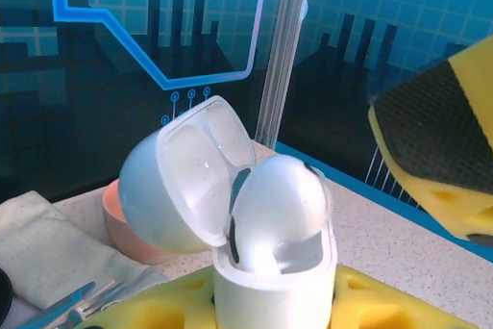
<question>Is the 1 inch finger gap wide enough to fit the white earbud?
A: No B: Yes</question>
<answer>B: Yes</answer>
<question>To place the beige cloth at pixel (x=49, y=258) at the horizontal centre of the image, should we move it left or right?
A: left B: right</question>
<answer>B: right</answer>
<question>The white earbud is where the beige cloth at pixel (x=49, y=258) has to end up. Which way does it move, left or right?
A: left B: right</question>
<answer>B: right</answer>
